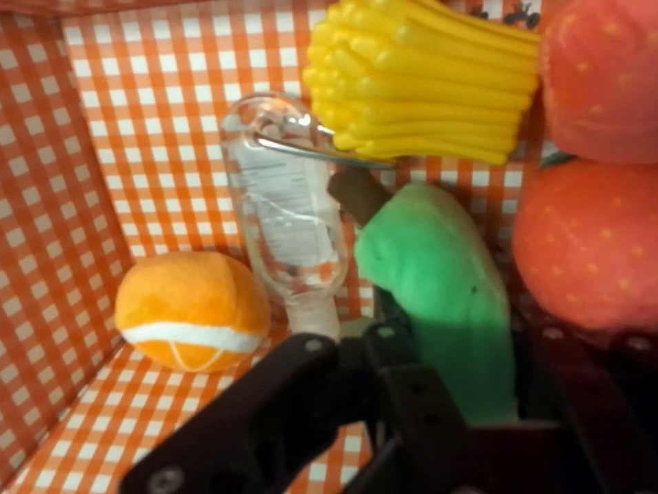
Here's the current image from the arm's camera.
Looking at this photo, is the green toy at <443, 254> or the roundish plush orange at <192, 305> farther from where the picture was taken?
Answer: Given the green toy at <443, 254> and the roundish plush orange at <192, 305>, the farther one from the lens is the roundish plush orange.
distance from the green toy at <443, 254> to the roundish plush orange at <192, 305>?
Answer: The roundish plush orange at <192, 305> lies at a distance from the green toy at <443, 254> of about 9.1 cm.
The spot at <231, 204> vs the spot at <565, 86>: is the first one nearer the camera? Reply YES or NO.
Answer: NO
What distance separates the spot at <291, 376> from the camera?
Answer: The spot at <291, 376> lies at roughly 10.8 cm from the camera.
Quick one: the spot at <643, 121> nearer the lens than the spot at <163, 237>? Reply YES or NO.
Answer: YES
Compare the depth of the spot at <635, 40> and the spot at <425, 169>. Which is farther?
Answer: Between the spot at <425, 169> and the spot at <635, 40>, the one that lies farther from the camera is the spot at <425, 169>.
